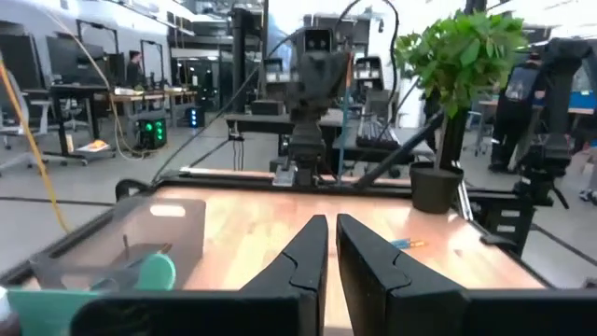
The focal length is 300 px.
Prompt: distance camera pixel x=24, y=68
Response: The depth is 349.4 centimeters.

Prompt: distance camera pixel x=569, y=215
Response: The depth is 307.2 centimeters.

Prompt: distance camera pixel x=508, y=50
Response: The depth is 53.6 centimeters.

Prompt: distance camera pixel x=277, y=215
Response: The depth is 64.1 centimeters.

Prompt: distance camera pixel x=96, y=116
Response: The depth is 399.8 centimeters.

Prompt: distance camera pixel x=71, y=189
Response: The depth is 293.7 centimeters.

